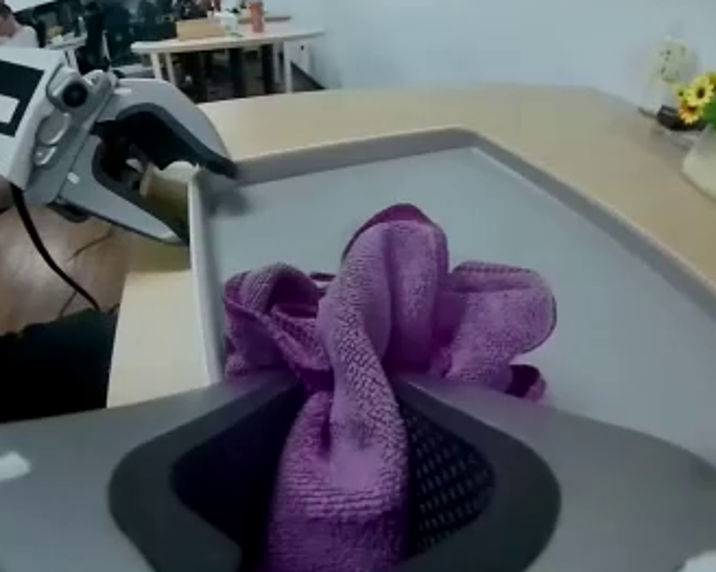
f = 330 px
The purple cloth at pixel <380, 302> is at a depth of 10.5 cm.
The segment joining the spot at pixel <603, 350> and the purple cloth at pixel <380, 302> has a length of 12.6 cm.
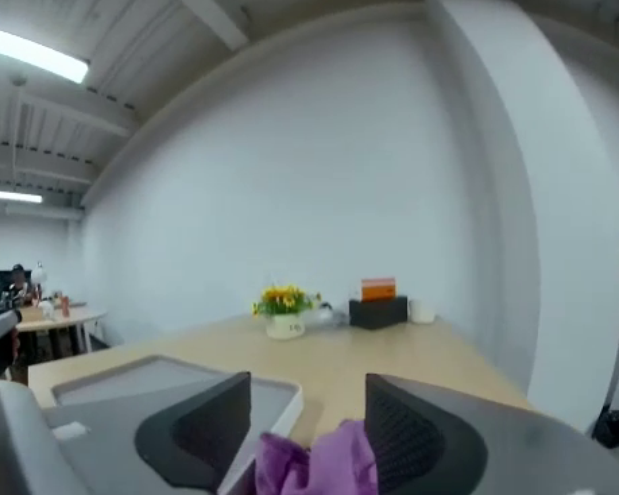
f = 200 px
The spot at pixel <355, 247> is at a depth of 92.1 cm.
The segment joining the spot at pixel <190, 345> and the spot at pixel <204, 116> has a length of 164.6 cm.
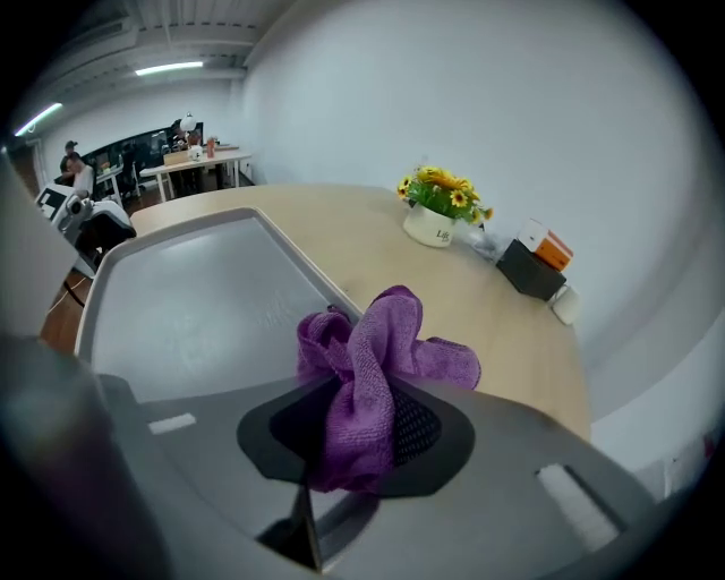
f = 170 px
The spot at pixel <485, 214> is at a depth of 34.7 cm.
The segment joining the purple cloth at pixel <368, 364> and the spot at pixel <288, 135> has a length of 203.8 cm.
